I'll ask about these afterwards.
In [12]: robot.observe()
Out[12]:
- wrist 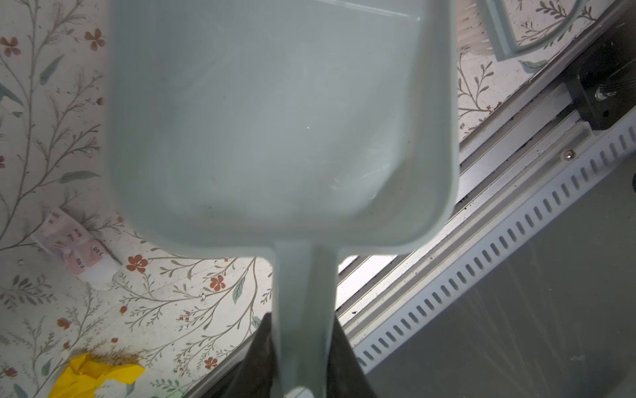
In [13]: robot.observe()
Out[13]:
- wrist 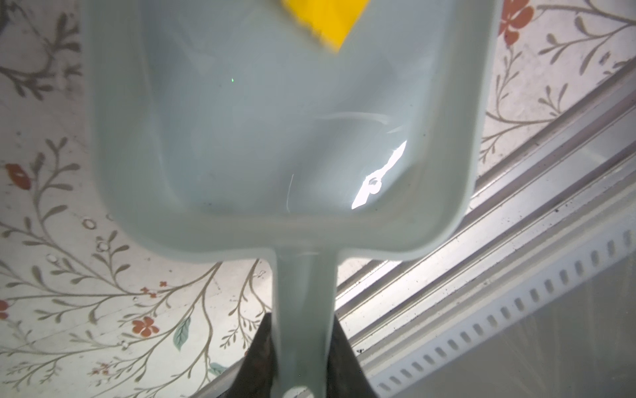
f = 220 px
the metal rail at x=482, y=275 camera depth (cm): 15
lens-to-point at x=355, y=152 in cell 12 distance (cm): 10
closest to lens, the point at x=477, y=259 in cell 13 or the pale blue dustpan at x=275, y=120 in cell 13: pale blue dustpan at x=275, y=120 in cell 13
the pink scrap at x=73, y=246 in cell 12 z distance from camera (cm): 19
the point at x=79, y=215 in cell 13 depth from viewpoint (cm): 11
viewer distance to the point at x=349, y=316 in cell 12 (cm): 25
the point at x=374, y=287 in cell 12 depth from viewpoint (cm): 24
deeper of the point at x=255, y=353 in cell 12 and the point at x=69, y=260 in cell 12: point at x=69, y=260 in cell 12
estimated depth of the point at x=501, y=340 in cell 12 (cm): 27
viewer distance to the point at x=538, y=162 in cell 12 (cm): 22
